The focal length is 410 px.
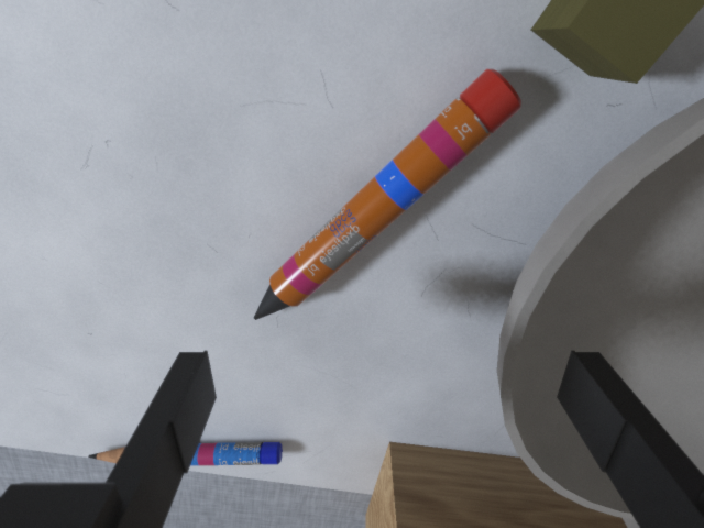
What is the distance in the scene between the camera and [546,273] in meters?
0.095

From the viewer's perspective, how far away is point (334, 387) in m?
0.173

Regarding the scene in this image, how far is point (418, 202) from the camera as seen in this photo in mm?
133

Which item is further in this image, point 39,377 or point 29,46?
point 39,377

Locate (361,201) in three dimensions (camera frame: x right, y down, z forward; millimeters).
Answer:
(3, -18, 121)

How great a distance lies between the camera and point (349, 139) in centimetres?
12.3

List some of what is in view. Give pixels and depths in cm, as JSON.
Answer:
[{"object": "pen", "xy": [220, 454], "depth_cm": 18.3}, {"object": "block", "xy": [614, 33], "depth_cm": 9.0}, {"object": "marker", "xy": [394, 189], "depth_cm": 11.6}]

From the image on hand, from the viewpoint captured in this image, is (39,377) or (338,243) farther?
(39,377)

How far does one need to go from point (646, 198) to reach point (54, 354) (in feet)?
0.731

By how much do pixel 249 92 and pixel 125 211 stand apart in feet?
0.191

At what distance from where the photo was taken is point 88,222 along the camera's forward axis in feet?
0.450

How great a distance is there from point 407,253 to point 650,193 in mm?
77

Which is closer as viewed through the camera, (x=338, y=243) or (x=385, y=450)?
(x=338, y=243)

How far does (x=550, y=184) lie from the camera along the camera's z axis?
0.425 feet

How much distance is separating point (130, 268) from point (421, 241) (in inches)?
4.08

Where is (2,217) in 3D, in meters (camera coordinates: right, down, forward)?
(-0.117, -0.016, 0.136)

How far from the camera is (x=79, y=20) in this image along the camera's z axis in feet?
0.357

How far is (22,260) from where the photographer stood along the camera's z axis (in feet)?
0.473
